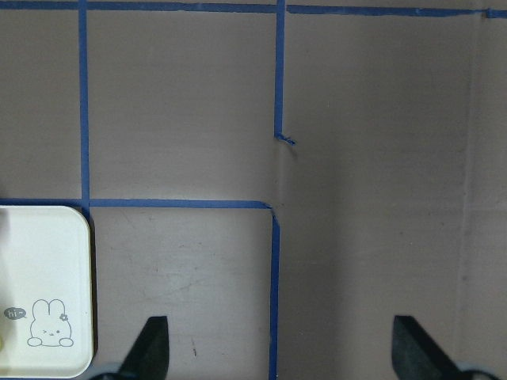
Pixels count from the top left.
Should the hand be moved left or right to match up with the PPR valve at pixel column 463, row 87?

not in view

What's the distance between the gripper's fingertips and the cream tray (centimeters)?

41.9 cm

